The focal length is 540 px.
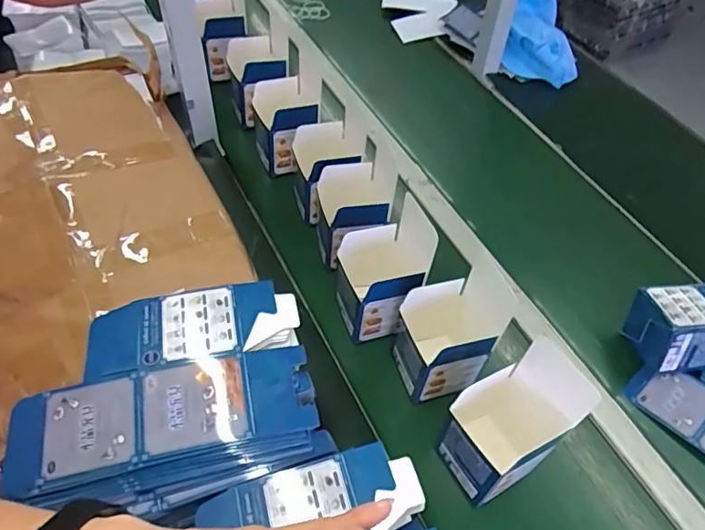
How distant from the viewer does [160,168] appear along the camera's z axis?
2.427 feet

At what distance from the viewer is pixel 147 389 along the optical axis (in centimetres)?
47.4

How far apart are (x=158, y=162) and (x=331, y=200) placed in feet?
0.789

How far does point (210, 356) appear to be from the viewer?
493mm

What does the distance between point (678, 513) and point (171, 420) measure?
539 millimetres

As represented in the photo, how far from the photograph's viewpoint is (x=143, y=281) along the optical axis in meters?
0.610

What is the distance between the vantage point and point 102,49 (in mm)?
923

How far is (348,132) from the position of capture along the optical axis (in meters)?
0.803

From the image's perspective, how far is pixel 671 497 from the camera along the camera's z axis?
1.918ft

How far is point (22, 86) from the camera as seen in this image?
73.6cm

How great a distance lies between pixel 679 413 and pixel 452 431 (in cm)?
29.8

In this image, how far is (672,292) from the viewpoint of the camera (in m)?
0.660

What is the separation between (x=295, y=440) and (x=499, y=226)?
65.8 cm

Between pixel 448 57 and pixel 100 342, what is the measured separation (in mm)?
910

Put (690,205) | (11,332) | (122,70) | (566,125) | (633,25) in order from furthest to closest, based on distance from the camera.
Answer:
(633,25), (566,125), (690,205), (122,70), (11,332)

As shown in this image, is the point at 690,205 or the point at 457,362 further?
the point at 690,205

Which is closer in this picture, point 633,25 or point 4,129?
point 4,129

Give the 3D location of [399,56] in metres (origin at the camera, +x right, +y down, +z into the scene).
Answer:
(0.101, -0.442, 1.152)

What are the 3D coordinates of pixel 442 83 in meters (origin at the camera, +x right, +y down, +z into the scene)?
(0.185, -0.370, 1.106)

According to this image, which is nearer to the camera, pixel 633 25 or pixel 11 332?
pixel 11 332

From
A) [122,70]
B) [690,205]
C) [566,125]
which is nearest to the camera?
[122,70]

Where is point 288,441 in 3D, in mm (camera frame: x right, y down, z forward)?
(-55, 152, 466)

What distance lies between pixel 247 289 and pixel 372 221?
0.221m
